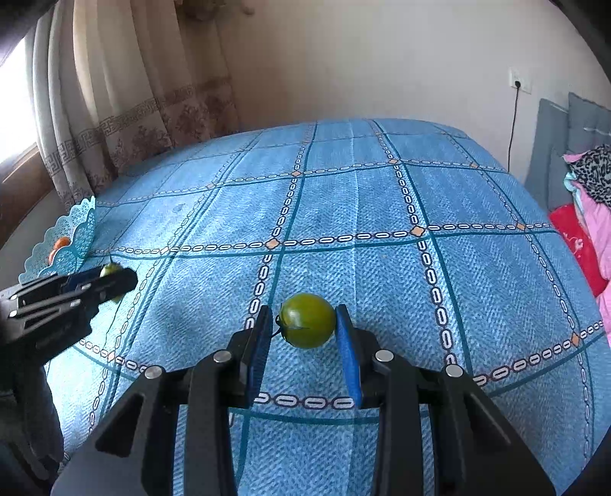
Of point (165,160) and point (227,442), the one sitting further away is point (165,160).
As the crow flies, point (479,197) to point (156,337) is 336 mm.
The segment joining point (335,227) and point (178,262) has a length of 154 mm.
